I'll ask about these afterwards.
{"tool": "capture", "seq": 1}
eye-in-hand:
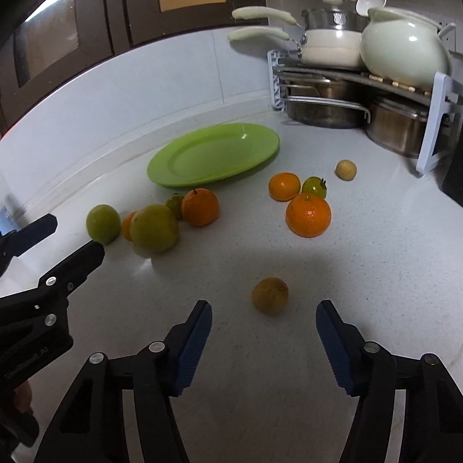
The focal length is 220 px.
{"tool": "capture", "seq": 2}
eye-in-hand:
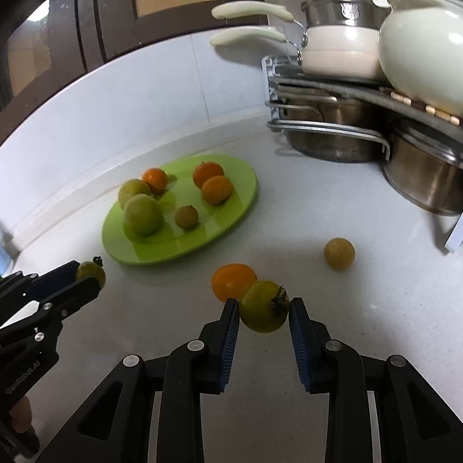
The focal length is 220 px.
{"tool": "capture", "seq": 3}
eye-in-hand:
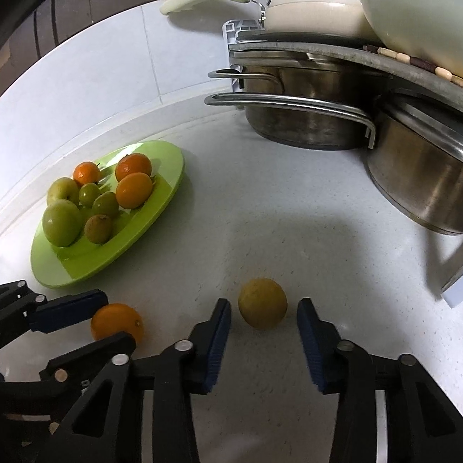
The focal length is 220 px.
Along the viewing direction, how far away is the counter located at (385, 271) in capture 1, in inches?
Around 6.9 inches.
